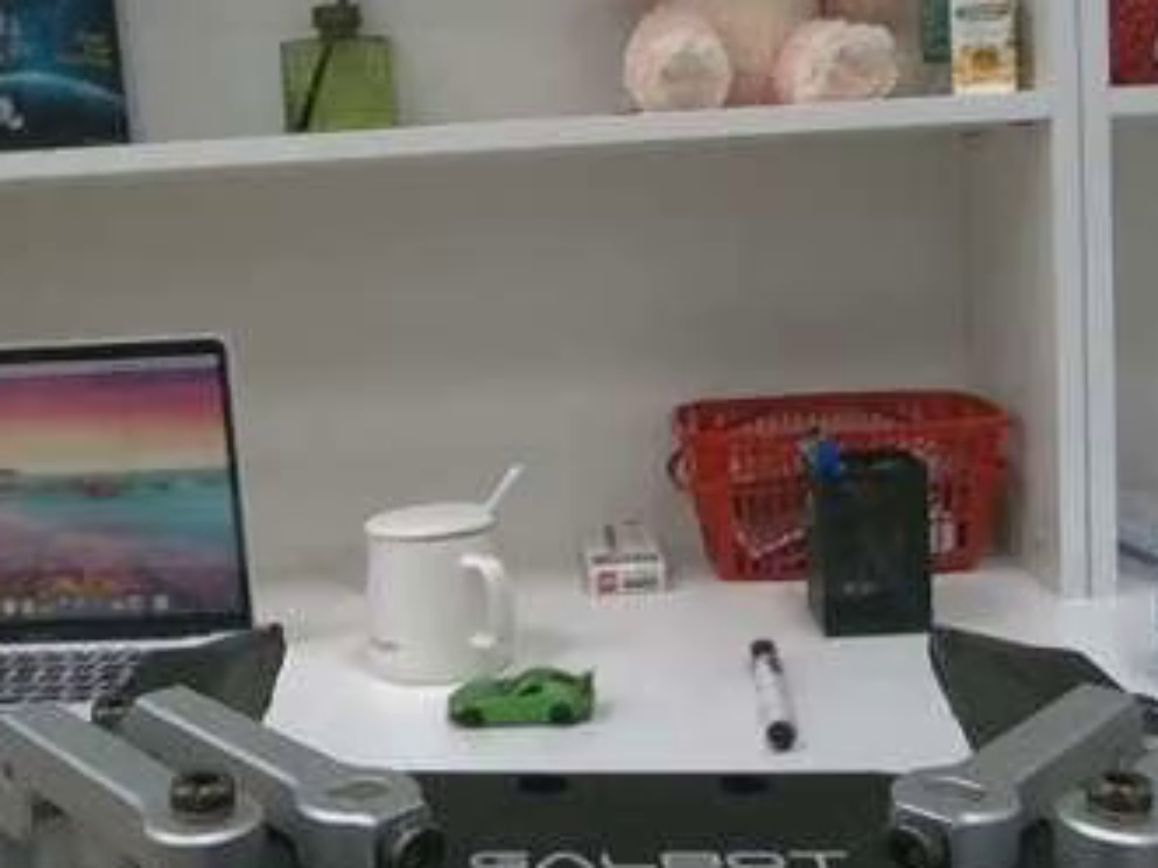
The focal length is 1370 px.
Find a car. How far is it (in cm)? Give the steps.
Location: (523, 698)
Edge pixels: (449, 696), (596, 696)
Size in the image = 596 - 449 = 147 px
Actual size ~ 8.4 cm
Depth = focal length * actual size / size in the image = 1370 * 8.4 / 147 = 78.3 cm
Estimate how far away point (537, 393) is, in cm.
118.1
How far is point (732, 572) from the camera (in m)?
1.025
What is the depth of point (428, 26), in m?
1.155
